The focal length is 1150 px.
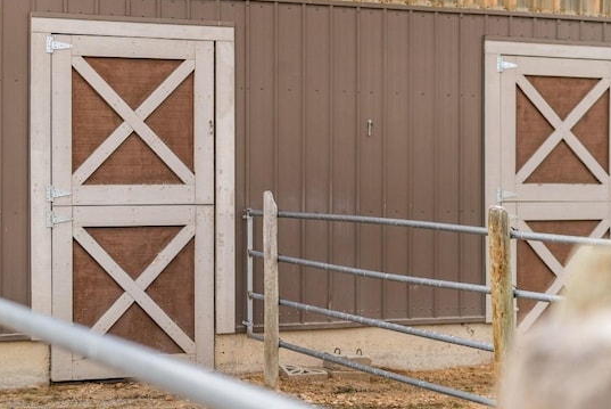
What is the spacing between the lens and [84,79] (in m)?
7.44

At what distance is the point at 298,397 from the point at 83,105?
232 cm

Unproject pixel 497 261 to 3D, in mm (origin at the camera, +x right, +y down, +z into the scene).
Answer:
(859, 254, 5152)

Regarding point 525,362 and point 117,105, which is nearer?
point 525,362

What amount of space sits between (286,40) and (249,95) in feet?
1.52

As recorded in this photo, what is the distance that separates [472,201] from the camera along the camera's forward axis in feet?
27.7

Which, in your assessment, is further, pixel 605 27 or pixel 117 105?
pixel 605 27

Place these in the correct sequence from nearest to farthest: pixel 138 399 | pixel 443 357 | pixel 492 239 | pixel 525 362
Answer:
pixel 525 362 < pixel 492 239 < pixel 138 399 < pixel 443 357

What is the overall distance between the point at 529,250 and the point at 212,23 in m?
2.89

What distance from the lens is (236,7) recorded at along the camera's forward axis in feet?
25.7

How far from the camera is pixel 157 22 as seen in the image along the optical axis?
7615 millimetres

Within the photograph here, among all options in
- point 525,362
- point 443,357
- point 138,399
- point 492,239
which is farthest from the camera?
point 443,357

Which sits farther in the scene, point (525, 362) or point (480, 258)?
point (480, 258)

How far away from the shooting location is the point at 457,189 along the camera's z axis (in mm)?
8406

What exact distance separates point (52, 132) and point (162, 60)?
88 centimetres

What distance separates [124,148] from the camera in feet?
24.8

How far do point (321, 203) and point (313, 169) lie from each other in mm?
245

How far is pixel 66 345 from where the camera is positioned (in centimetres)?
149

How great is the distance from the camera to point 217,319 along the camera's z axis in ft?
25.6

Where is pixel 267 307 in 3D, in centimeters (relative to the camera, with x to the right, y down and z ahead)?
(-24, 66, 745)

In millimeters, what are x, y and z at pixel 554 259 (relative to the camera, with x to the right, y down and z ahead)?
(1867, 409, 8647)

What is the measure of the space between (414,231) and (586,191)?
144 centimetres

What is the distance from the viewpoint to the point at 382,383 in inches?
308
